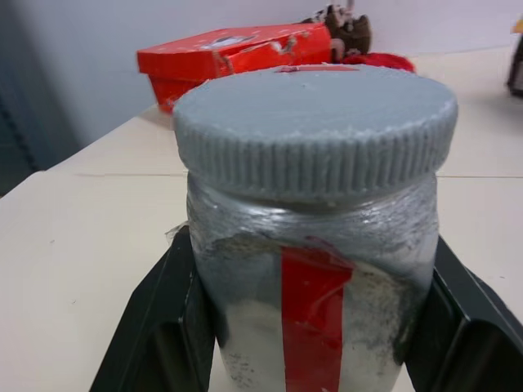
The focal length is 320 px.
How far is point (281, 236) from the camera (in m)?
0.054
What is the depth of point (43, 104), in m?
0.823
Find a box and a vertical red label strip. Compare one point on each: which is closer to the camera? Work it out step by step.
Box: pixel (276, 45), depth ≈ 35.1 cm
Vertical red label strip: pixel (313, 275), depth ≈ 5.6 cm
Comparison: 5.6 < 35.1
Closer to the camera: vertical red label strip
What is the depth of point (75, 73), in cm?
84.8
